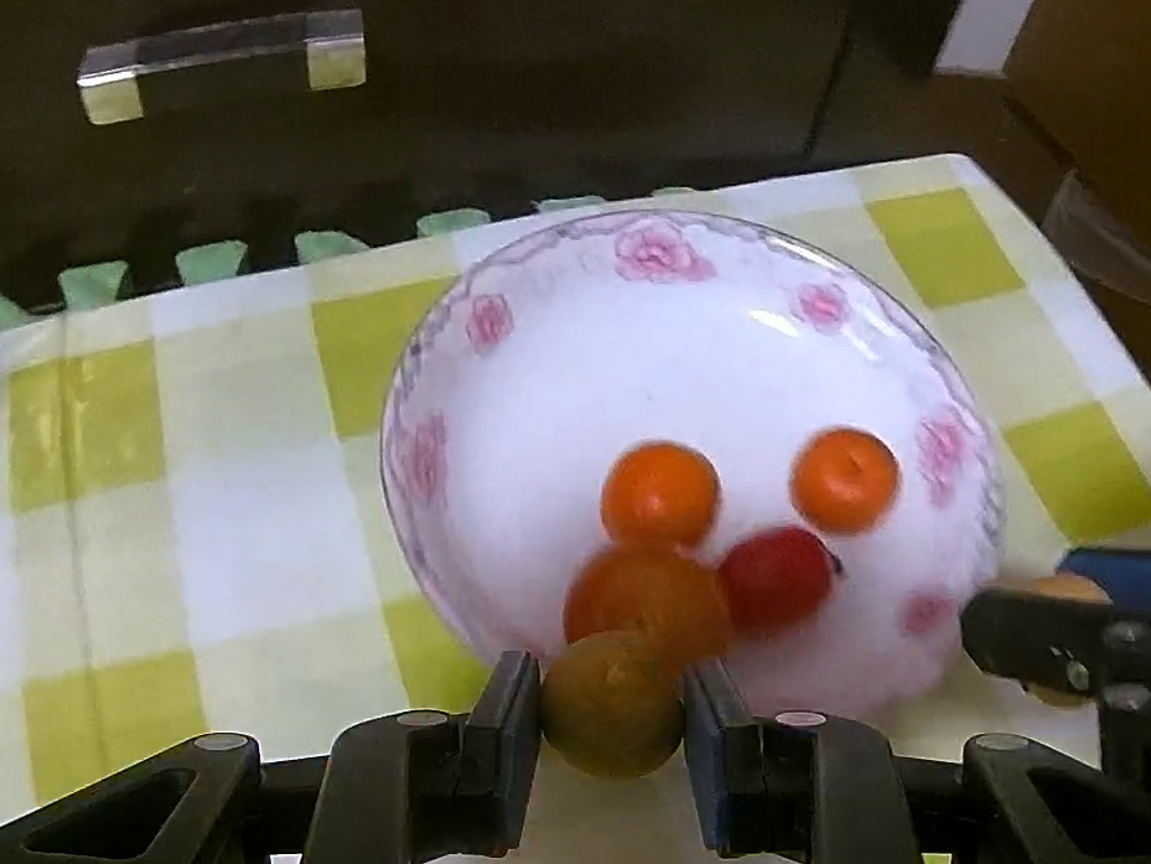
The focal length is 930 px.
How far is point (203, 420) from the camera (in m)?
0.275
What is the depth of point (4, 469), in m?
0.252
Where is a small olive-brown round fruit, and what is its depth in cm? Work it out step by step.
Pixel: (613, 703)
Edge pixels: (612, 632), (612, 777)
Size in pixels = 777 − 632 = 145 px
Actual size ≈ 2.3 cm
Depth = focal length × actual size ÷ size in pixels = 930 × 2.3 ÷ 145 = 14.8 cm
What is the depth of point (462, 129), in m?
0.310
